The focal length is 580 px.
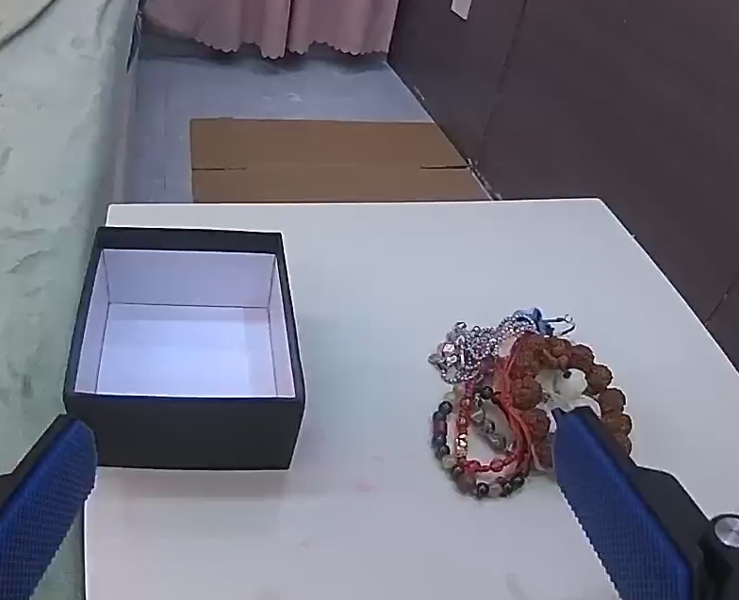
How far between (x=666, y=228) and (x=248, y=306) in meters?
0.757

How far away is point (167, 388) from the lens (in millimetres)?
296

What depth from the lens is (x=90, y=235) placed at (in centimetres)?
39.3

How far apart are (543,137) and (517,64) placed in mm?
187

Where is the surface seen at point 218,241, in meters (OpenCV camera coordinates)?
(-0.084, -0.032, 0.313)

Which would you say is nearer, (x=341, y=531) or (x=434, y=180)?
(x=341, y=531)

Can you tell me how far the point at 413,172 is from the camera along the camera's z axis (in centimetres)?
136.7

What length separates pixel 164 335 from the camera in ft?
1.054

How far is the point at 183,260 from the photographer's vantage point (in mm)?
313

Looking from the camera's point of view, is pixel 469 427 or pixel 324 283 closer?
pixel 469 427

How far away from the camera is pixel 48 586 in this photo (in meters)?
0.208

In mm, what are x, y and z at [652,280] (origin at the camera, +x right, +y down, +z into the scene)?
(242, -13, 454)

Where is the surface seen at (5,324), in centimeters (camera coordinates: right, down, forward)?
(-21.8, 1.9, 30.1)

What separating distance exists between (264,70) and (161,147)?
55.0 centimetres

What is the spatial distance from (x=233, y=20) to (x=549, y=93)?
3.213 ft

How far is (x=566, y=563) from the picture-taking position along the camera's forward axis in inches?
10.43

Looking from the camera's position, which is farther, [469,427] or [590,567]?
[469,427]

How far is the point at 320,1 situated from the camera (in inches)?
61.85

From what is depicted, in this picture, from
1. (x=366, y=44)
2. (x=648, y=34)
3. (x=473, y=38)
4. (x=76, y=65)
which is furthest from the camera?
(x=366, y=44)

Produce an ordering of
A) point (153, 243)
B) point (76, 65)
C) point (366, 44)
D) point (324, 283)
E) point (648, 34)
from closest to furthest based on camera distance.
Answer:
point (153, 243)
point (324, 283)
point (76, 65)
point (648, 34)
point (366, 44)

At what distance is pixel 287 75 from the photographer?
166.5 cm

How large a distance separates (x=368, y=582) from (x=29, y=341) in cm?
23.1

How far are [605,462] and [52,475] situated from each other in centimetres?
9.3
